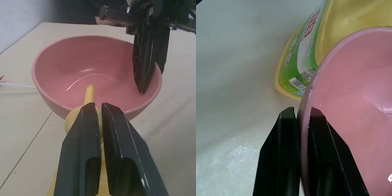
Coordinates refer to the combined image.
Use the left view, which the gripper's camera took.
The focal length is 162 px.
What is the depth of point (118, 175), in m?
0.061
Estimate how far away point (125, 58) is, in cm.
20.1
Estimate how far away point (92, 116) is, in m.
0.075
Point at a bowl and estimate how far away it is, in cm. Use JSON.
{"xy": [92, 69], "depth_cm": 21.8}
